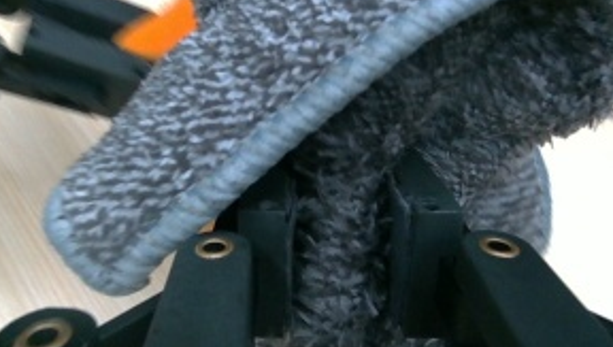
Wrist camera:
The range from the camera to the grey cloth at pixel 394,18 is 3 inches.
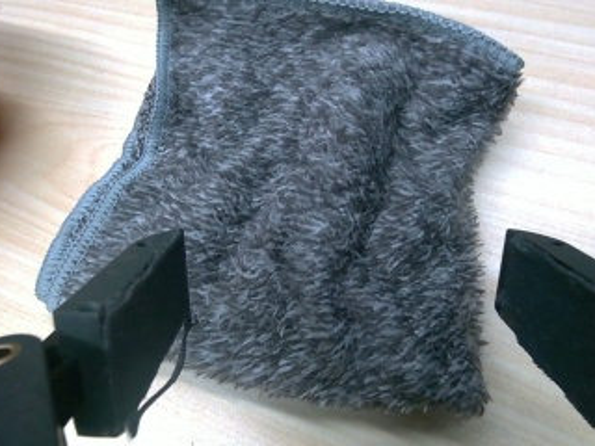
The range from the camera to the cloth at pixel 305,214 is 5 inches.
